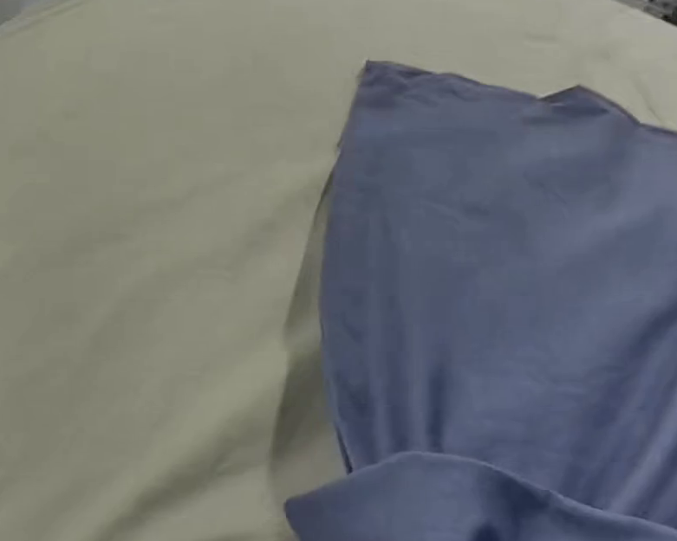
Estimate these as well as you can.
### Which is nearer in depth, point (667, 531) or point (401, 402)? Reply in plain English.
Point (667, 531).

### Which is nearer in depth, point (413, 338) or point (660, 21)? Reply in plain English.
Point (413, 338).

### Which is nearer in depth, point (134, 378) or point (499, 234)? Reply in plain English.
Point (134, 378).

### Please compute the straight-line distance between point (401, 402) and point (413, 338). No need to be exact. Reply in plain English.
The distance is about 3 cm.

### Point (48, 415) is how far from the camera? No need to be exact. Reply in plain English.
Looks like 17 cm.

